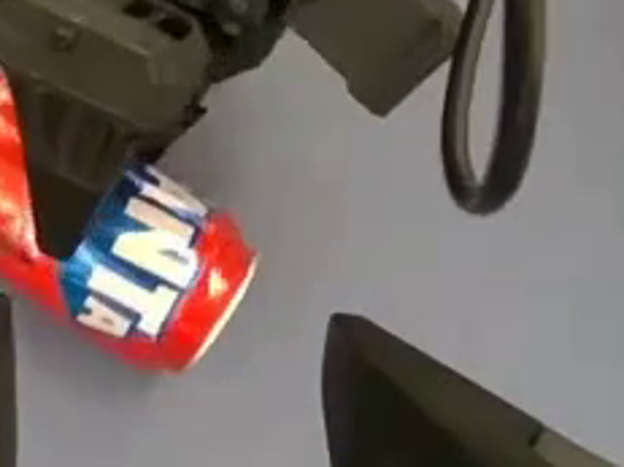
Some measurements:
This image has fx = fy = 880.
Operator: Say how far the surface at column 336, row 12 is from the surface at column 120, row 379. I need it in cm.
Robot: 15.8
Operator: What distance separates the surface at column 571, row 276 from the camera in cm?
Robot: 42.5
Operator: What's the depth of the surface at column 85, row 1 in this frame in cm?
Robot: 19.4
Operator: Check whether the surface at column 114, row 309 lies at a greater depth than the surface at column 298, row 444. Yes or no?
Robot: no
